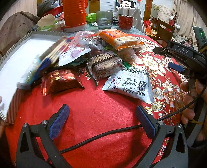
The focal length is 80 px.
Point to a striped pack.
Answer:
(51, 55)

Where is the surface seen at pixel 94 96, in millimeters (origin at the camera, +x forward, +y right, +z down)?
(128, -13, 20)

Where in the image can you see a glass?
(104,19)

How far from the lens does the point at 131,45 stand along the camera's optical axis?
0.15 meters

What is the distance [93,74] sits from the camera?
14.3 centimetres

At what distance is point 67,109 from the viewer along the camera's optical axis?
10.4 cm

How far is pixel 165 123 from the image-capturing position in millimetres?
93

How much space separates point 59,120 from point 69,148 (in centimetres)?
4.8

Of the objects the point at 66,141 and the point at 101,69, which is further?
the point at 101,69

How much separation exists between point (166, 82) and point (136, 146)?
0.15 meters

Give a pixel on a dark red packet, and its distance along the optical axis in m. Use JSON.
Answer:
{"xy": [62, 81], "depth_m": 0.115}

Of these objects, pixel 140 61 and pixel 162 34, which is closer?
pixel 140 61

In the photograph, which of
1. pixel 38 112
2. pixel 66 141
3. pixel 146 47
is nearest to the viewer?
pixel 66 141

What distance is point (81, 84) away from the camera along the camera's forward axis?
133 millimetres

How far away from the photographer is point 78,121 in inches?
4.06

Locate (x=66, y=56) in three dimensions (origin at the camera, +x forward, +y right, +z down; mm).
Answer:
(140, -71, -56)

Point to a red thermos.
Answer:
[75,14]

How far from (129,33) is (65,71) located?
381mm

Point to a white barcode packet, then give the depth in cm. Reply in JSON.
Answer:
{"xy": [129, 82], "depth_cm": 11.7}

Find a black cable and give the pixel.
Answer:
(103,134)

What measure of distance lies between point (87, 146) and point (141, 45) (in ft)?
0.73

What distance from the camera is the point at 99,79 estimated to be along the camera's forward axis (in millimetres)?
141

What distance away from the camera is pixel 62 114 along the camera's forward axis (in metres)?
0.09
